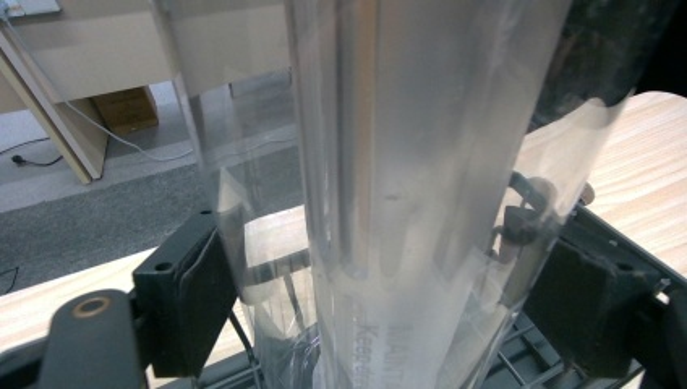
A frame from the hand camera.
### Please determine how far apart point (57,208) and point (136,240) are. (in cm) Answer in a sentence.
From point (57,208) to point (136,240) it is 39 cm.

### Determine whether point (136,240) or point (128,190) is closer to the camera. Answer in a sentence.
Between point (136,240) and point (128,190), the lens is nearest to point (136,240).

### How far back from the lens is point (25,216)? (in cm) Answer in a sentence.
The camera is separated from point (25,216) by 122 cm.

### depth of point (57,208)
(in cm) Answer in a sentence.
The camera sees point (57,208) at a depth of 124 cm.

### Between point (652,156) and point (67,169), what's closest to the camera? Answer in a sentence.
The nearer to the camera, of point (652,156) and point (67,169), is point (652,156).

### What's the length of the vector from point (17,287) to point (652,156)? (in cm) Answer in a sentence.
Taking depth into account, point (17,287) and point (652,156) are 144 cm apart.

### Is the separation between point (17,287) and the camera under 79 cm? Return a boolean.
False

